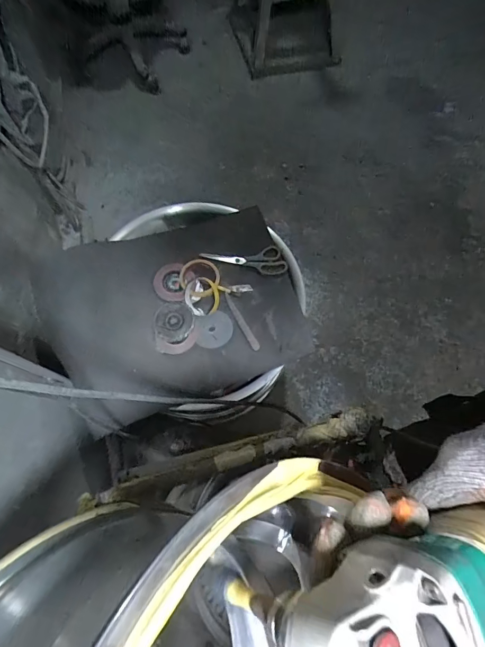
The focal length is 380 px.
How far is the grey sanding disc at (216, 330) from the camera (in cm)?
80.9
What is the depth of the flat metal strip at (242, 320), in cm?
81.9
